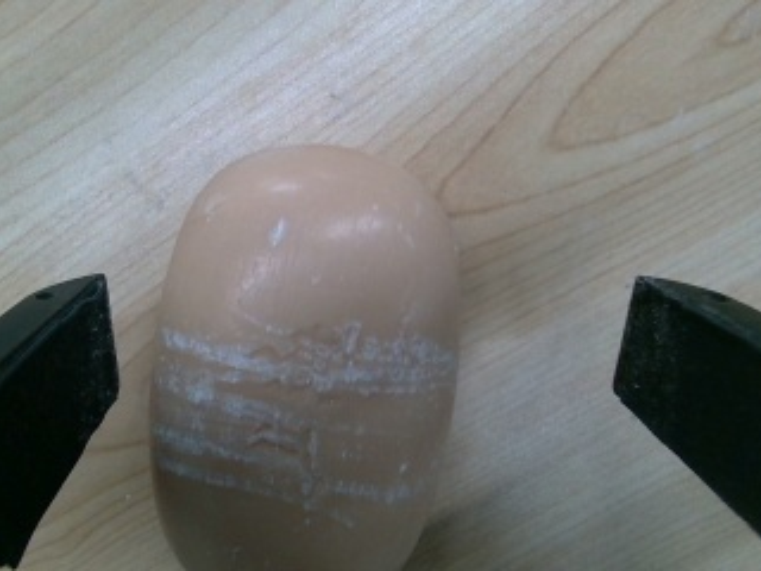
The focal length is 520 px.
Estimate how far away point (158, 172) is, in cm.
11.2
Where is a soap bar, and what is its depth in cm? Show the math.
Pixel: (307, 358)
Endpoints: (155, 358), (457, 358)
Apparent span = 457 − 155 = 302 px
True span ≈ 4.7 cm
Distance = focal length × true span / apparent span = 520 × 4.7 / 302 = 8.1 cm
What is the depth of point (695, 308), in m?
0.074
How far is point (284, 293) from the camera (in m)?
0.078
